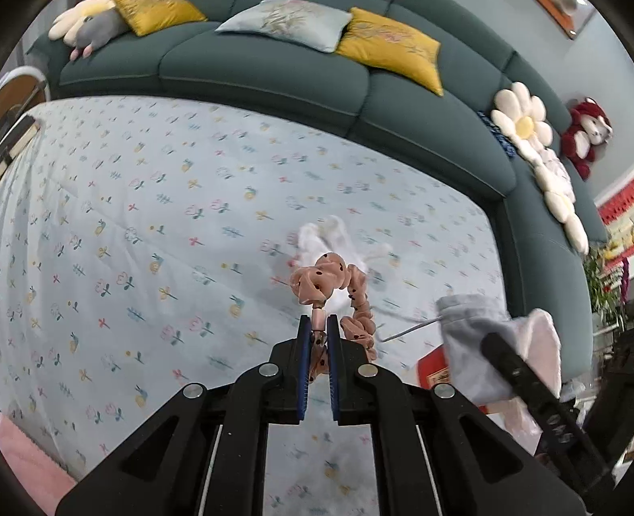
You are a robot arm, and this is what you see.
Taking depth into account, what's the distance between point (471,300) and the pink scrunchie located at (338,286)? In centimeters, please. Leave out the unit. 11.1
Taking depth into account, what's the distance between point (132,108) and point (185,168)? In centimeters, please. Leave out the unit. 22.0
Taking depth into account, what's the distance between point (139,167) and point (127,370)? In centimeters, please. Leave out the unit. 25.0
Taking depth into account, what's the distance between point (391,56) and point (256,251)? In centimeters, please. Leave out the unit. 88.0
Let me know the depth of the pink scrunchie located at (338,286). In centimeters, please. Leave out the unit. 13.0
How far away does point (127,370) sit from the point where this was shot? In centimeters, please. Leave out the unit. 16.6
